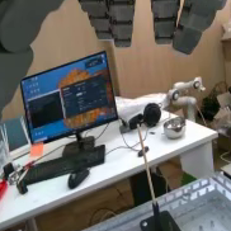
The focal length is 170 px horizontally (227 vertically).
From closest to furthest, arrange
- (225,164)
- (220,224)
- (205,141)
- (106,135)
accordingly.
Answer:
(220,224) → (205,141) → (106,135) → (225,164)

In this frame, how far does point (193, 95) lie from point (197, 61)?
43.5 cm

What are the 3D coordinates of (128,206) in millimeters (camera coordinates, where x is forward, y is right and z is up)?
(1734, 128, -670)

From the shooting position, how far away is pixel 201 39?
9.523 feet

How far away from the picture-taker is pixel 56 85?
1.033m

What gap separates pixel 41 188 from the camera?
785 mm

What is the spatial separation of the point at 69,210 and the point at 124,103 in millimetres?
1329

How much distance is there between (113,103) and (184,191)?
0.656m

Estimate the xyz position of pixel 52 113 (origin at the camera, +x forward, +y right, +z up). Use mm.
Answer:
(1038, -381, 9)

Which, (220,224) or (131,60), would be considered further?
(131,60)

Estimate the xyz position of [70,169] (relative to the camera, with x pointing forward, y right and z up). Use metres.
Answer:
(0.843, -0.219, -0.197)

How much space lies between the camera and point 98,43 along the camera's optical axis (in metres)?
2.680

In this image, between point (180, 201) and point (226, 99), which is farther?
point (226, 99)

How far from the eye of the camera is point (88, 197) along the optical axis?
2.067m

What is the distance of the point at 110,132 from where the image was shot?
1.169 metres

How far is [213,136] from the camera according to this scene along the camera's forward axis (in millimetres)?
802

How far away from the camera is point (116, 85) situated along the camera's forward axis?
107.00 inches

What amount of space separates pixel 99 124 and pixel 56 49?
188.9 centimetres

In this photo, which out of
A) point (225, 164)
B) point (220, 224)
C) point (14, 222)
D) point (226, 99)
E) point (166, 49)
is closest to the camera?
point (220, 224)

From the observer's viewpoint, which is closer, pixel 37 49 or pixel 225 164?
pixel 225 164

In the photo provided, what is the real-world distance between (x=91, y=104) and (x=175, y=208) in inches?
28.43

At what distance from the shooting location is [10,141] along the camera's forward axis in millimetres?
2304

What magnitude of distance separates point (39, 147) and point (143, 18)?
2.172 m
